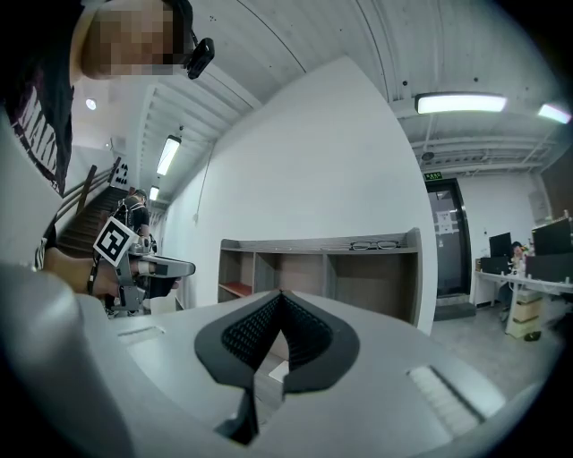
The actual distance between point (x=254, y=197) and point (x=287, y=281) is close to 54.3 centimeters.
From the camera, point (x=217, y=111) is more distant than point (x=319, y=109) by 66.0 centimeters.
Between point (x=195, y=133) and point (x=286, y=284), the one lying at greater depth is point (x=195, y=133).
